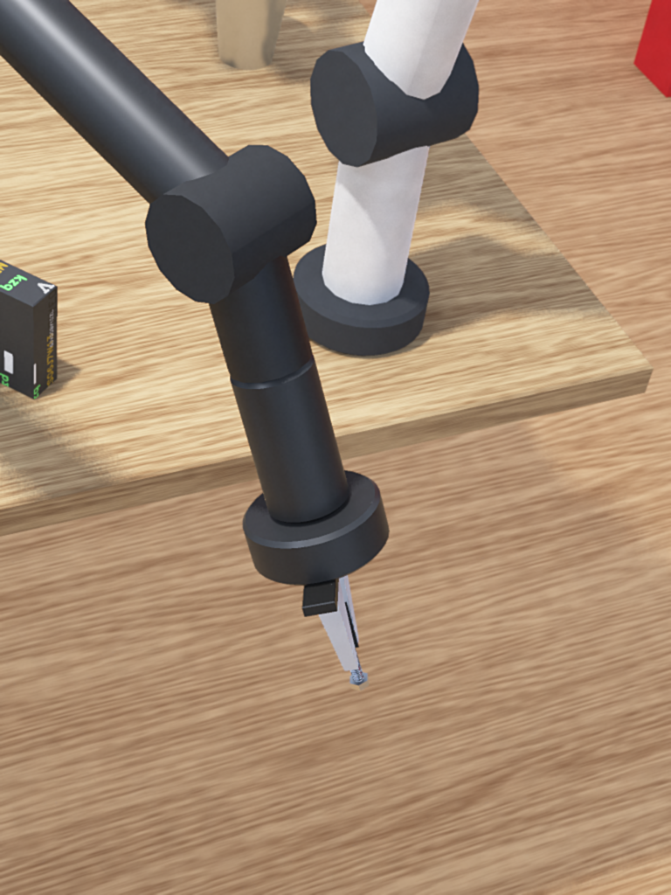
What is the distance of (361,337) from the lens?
3.857 feet

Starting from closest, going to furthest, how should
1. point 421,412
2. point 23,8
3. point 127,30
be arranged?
point 23,8 → point 421,412 → point 127,30

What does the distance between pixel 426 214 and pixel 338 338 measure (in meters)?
0.204

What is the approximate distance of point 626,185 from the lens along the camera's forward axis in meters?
2.870

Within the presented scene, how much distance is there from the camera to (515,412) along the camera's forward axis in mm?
1197

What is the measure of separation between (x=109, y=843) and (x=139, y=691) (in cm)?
21.3

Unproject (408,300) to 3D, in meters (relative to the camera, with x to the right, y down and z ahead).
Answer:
(0.054, -0.110, 1.191)

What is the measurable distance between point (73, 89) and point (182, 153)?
57mm

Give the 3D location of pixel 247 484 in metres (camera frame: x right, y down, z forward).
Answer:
(-0.122, 0.052, 2.225)

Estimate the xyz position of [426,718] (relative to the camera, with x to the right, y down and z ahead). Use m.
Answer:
(0.113, 0.336, 1.977)

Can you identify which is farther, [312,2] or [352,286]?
[312,2]

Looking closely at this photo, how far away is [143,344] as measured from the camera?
3.846 feet

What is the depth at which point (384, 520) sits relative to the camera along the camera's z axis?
77.7 cm

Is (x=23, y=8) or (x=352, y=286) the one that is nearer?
(x=23, y=8)

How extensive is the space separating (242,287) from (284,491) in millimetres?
105

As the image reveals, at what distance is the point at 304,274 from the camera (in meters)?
1.198

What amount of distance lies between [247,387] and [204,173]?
0.100m

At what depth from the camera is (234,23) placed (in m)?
1.419

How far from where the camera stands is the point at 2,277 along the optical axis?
107.4 centimetres

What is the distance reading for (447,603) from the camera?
211.5cm

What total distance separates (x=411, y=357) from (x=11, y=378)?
29.5 centimetres

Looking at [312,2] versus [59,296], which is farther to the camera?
[312,2]

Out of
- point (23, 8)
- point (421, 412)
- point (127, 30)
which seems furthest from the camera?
point (127, 30)
